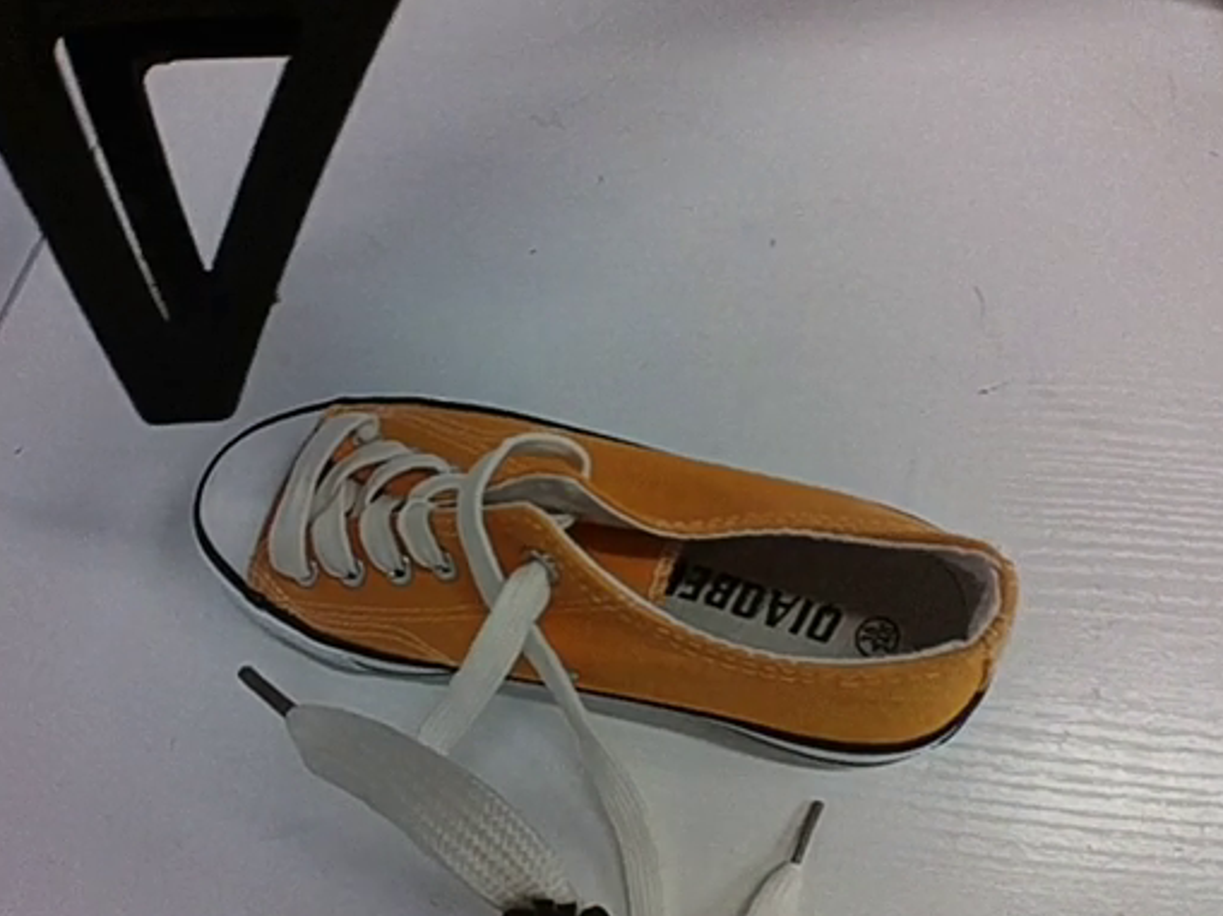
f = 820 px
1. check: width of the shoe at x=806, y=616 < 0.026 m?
no
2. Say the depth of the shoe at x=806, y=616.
About 20.0 cm from the camera.
